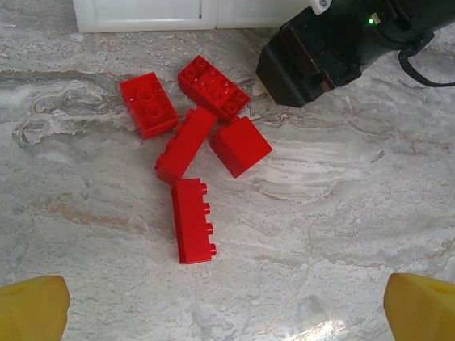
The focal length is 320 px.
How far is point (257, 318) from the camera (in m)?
0.263
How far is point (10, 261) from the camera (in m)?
0.226
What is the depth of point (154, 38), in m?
0.306
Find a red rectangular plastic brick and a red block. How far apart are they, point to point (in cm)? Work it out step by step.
Red rectangular plastic brick: pixel (172, 163), depth ≈ 24.7 cm
Red block: pixel (150, 109), depth ≈ 26.3 cm
Offset across the image ≈ 5.0 cm
Depth offset = 26.3 − 24.7 = 1.6 cm
Straight-line distance = √(offset across the image² + depth offset²) = √(5.0² + 1.6²) = 5.2 cm
